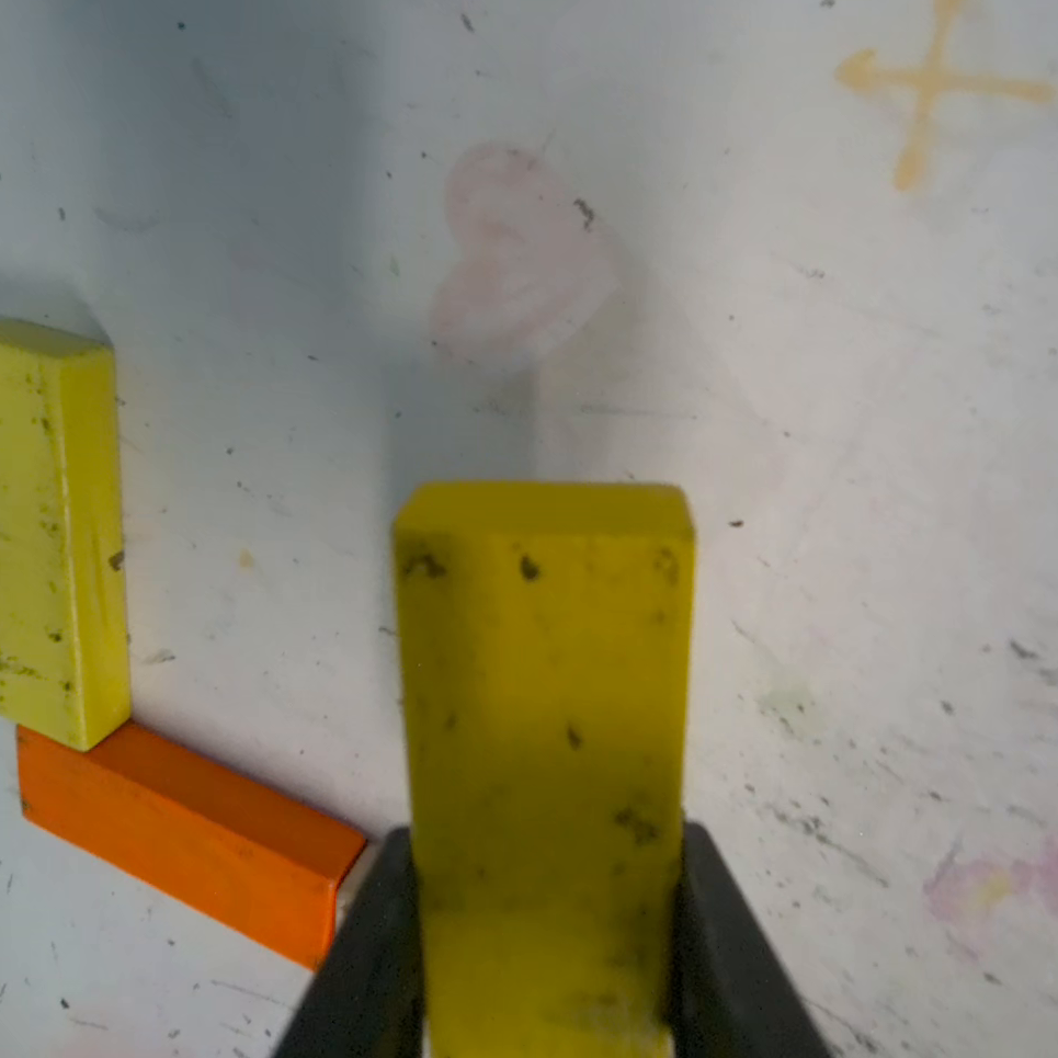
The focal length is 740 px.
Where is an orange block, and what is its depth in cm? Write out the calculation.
Location: (188, 832)
Opposite edges: (149, 885), (211, 761)
Apparent size = sqrt((211 - 149)**2 + (885 - 761)**2) = 139 px
True size ~ 3.3 cm
Depth = focal length * true size / apparent size = 740 * 3.3 / 139 = 17.6 cm
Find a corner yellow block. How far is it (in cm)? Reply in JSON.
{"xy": [44, 537], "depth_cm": 15.6}
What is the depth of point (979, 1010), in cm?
13.3
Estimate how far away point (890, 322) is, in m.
0.108
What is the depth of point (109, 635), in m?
0.170
